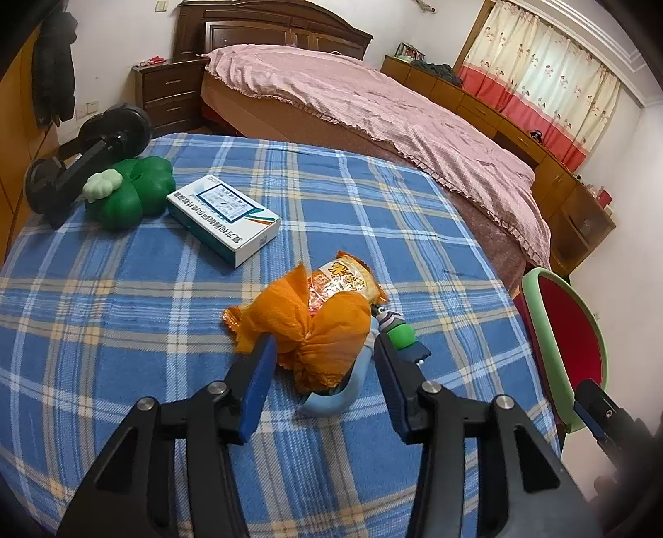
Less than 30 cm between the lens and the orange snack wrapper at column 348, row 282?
Yes.

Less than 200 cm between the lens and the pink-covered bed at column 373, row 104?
Yes.

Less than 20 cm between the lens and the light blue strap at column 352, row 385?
Yes.

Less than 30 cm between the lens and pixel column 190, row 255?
Yes.

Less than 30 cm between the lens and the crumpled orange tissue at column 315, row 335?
Yes.

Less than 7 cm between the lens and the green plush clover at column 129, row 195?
No.

